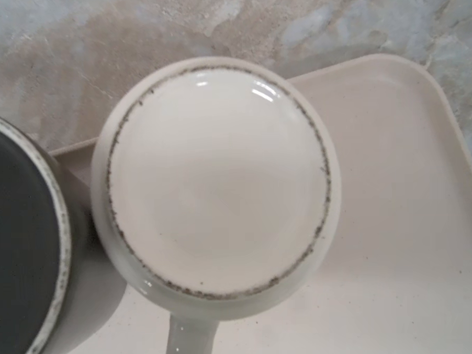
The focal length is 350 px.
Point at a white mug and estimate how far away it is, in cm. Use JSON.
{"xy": [217, 194], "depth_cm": 10.8}
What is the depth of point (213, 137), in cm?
11.1
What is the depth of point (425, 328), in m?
0.182
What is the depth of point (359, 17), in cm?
21.5
